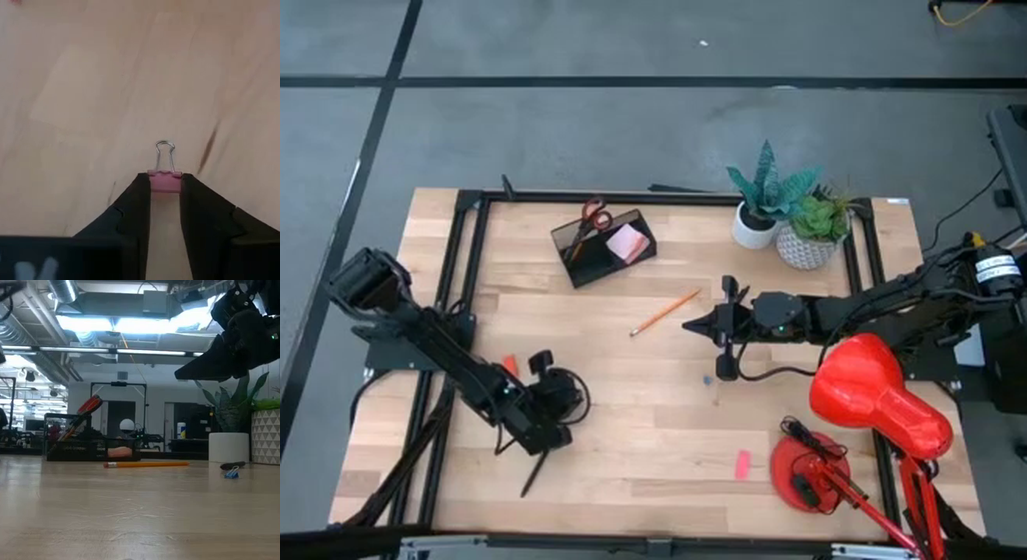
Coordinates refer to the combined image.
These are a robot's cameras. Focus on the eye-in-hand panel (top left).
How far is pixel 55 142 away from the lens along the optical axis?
0.13 metres

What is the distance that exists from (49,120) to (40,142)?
0.044ft

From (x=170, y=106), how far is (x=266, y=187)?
6.1cm

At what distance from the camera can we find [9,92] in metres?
0.14

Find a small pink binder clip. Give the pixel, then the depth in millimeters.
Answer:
(166, 175), 110 millimeters

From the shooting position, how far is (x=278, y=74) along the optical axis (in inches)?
5.44

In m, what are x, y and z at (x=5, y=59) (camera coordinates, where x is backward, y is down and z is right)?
(-0.152, -0.049, -0.083)

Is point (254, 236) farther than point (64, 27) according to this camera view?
No

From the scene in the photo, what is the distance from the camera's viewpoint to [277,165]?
120mm

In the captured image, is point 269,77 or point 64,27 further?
point 64,27

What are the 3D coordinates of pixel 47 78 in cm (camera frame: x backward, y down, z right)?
(-14.5, -3.5, -5.4)

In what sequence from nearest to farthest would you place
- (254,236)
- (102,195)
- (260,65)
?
(254,236) → (102,195) → (260,65)

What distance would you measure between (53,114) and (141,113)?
48mm

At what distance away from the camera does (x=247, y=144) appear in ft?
0.41

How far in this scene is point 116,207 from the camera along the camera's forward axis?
0.07 m

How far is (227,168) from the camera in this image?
0.12 m

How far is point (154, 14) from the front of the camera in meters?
0.16

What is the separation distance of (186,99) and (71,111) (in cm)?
6.2
